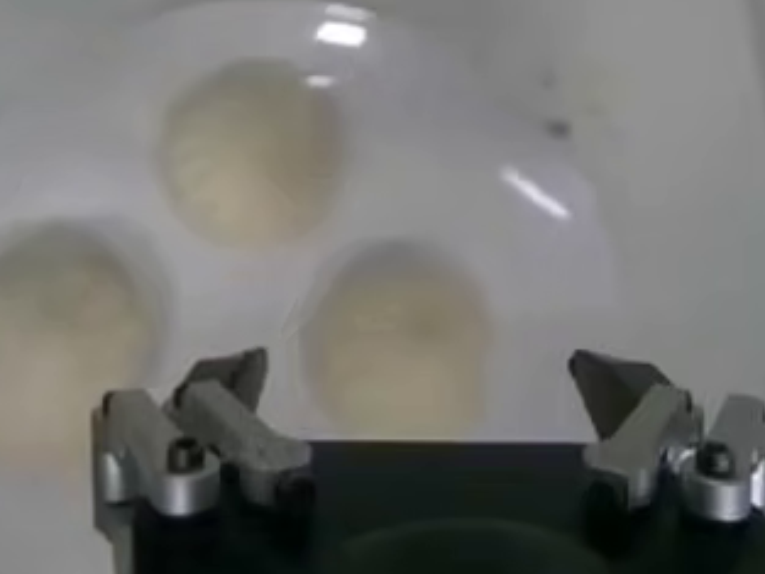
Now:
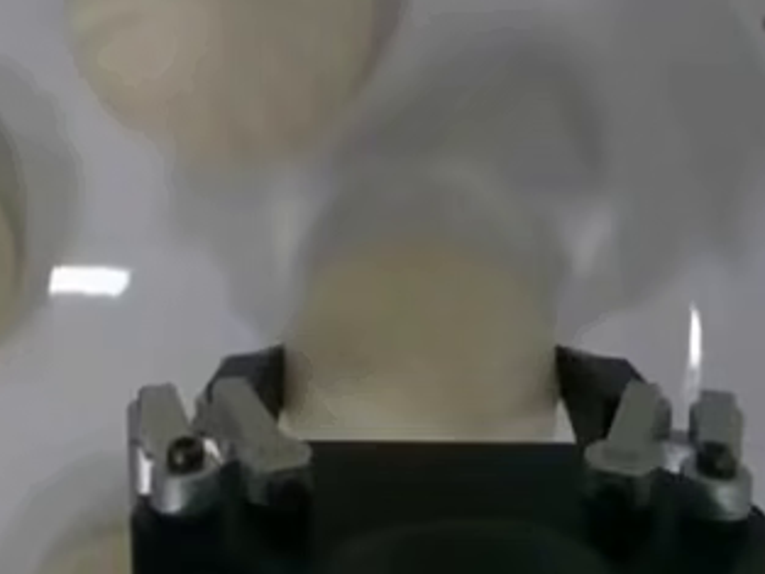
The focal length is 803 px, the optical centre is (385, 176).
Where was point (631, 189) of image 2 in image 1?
[504, 230]
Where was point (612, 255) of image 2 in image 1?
[503, 272]
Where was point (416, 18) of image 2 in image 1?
[360, 152]
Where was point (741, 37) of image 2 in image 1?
[540, 133]
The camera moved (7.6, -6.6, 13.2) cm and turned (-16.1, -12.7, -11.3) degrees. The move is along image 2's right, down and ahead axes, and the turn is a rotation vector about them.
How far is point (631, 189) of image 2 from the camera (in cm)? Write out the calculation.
Match in image 1: (504, 230)
Lens distortion: small
Corrected for the turn = (504, 230) rotated by (16.1, 12.7, 11.3) degrees = (708, 42)
Parallax in y = 42 - 189 = -147 px
Pixels from centre = 42 - 176 = -134 px
Depth = (focal length · move down - pixels from centre · move ahead) / parallax = (803 · (-6.6) - (-134) · 13.2) / (-147) = (-5299.8 - (-1768.8)) / (-147) = -3531 / (-147) = 24.0 cm
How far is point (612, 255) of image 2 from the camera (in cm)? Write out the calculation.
Match in image 1: (503, 272)
Lens distortion: small
Corrected for the turn = (503, 272) rotated by (16.1, 12.7, 11.3) degrees = (695, 86)
Parallax in y = 86 - 255 = -169 px
Pixels from centre = 86 - 176 = -90 px
Depth = (focal length · move down - pixels from centre · move ahead) / parallax = (803 · (-6.6) - (-90) · 13.2) / (-169) = (-5299.8 - (-1188)) / (-169) = -4111.8 / (-169) = 24.3 cm
